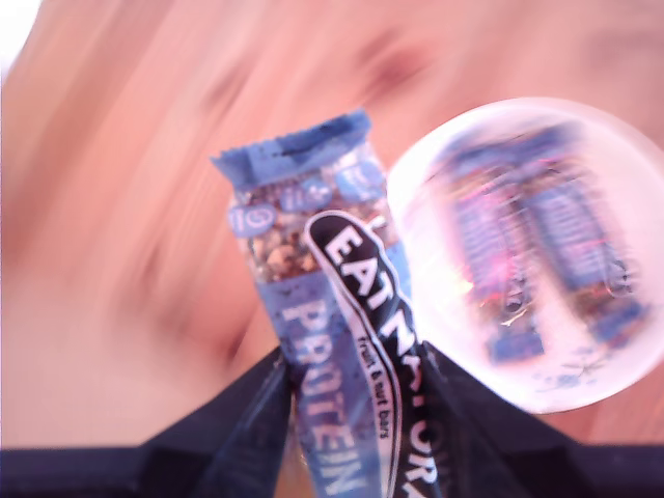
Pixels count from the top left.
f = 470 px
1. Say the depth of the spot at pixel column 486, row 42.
~36.7 cm
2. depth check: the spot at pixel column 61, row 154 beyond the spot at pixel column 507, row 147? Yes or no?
yes
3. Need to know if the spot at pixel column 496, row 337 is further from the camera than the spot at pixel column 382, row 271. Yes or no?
yes
